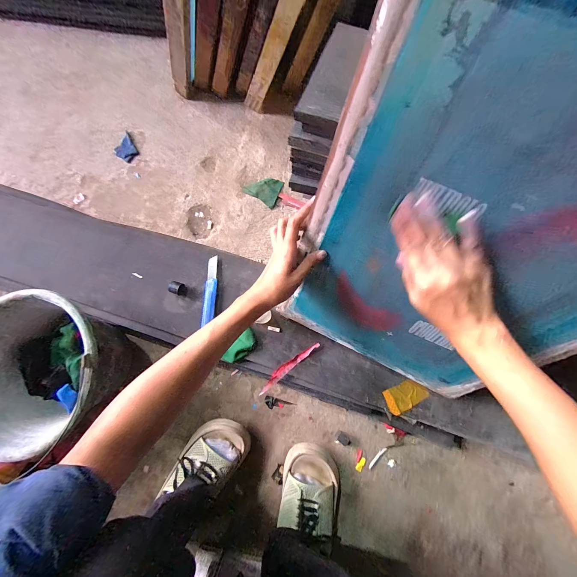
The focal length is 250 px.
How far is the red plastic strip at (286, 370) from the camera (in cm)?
45.8
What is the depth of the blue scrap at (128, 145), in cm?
62.5
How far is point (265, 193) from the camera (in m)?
0.585
